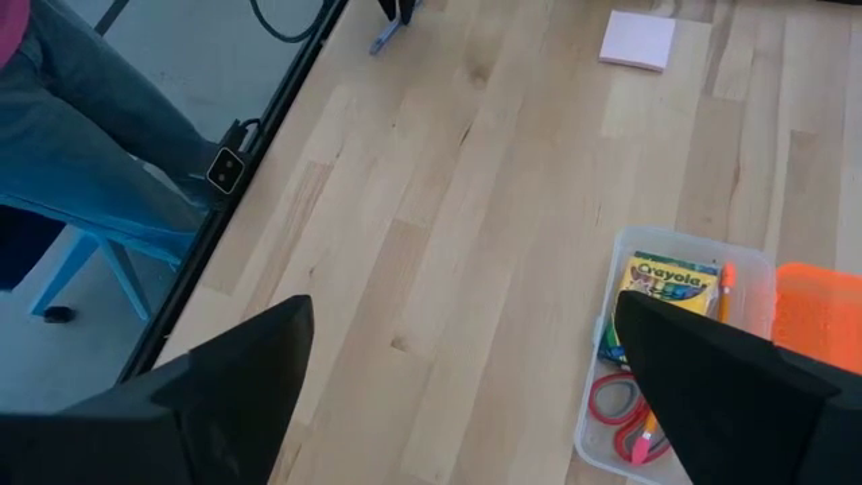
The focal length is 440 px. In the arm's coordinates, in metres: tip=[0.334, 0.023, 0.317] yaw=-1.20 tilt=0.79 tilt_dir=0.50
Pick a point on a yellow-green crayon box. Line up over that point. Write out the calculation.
Yellow-green crayon box: pixel (670, 286)
Going straight down, the gripper lands at: (483, 405)
Offset right in the image ≈ 0.167 m
Offset up in the image ≈ 0.093 m
Image right, in the arm's axes = (cos(yaw), sin(yaw)) = (cos(-1.20), sin(-1.20)) = (0.362, -0.932)
Image up, in the arm's axes = (-sin(yaw), cos(yaw)) = (0.932, 0.362)
Move = offset right × image right + offset up × image up = 0.167 × (0.362, -0.932) + 0.093 × (0.932, 0.362) = (0.147, -0.122) m
New position = tip + move = (0.334, 0.023) + (0.147, -0.122) = (0.481, -0.099) m
Length of the move = √(0.147² + (-0.122)²) = 0.191 m
Lined up before the move (within 0.02 m)? 0.191 ≥ 0.02, so no
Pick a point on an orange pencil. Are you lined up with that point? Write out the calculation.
Orange pencil: pixel (723, 280)
Going straight down, the gripper lands at: (483, 405)
Offset right in the image ≈ 0.229 m
Offset up in the image ≈ 0.106 m
Image right, in the arm's axes = (cos(yaw), sin(yaw)) = (cos(-1.20), sin(-1.20)) = (0.362, -0.932)
Image up, in the arm's axes = (-sin(yaw), cos(yaw)) = (0.932, 0.362)
Move = offset right × image right + offset up × image up = 0.229 × (0.362, -0.932) + 0.106 × (0.932, 0.362) = (0.182, -0.175) m
New position = tip + move = (0.334, 0.023) + (0.182, -0.175) = (0.516, -0.152) m
Length of the move = √(0.182² + (-0.175)²) = 0.252 m
Lined up (within 0.02 m)? 0.252 ≥ 0.02, so no
